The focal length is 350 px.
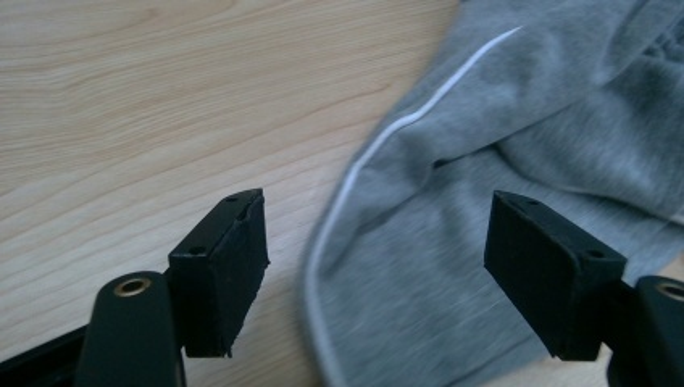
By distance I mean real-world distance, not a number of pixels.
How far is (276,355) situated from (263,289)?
2.1 centimetres

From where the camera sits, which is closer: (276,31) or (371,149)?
(371,149)

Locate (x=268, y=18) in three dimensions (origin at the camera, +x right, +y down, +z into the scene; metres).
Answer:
(-0.039, -0.096, 0.191)

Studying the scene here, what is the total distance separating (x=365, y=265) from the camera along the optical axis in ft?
0.351

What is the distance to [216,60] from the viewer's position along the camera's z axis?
17.0 cm

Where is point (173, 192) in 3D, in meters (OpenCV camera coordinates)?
(-0.063, 0.000, 0.131)

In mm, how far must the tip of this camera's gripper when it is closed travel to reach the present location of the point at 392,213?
14

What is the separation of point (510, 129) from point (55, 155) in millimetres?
186

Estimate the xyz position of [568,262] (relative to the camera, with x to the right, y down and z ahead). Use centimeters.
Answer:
(4.3, 1.3, 6.5)

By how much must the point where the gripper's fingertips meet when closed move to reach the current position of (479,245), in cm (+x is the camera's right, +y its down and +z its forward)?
(3.5, 1.1, 0.2)

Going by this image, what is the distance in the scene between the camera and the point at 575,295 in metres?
0.064

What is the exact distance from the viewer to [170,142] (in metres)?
0.142

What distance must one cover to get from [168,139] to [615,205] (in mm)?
187

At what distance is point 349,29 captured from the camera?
0.193 metres

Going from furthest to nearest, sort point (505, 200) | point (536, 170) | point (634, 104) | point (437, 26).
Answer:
point (437, 26) → point (634, 104) → point (536, 170) → point (505, 200)

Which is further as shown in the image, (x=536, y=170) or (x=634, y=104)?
(x=634, y=104)

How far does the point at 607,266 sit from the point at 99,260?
0.455 feet

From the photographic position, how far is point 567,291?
2.59 inches

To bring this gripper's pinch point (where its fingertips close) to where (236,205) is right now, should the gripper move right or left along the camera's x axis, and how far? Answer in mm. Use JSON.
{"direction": "left", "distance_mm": 35}

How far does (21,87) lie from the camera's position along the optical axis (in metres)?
0.149

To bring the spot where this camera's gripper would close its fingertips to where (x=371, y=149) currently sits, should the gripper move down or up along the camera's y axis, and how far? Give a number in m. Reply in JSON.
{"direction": "up", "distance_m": 0.023}

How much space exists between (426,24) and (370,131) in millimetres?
94

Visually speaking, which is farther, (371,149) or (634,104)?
(634,104)

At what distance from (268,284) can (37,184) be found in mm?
94

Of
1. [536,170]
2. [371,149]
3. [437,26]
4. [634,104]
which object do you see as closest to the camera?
[371,149]

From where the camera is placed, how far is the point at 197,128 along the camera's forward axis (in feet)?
0.483

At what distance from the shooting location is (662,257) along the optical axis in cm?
12.9
